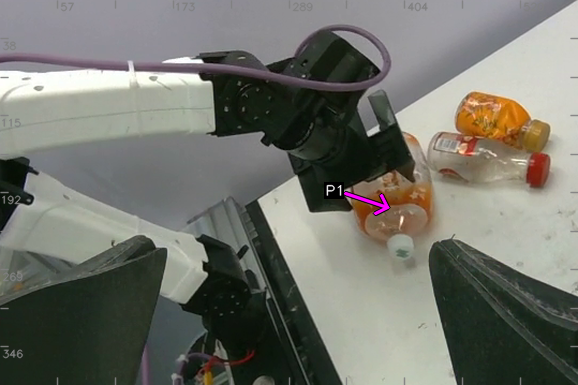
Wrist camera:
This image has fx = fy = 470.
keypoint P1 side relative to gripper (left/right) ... Right.
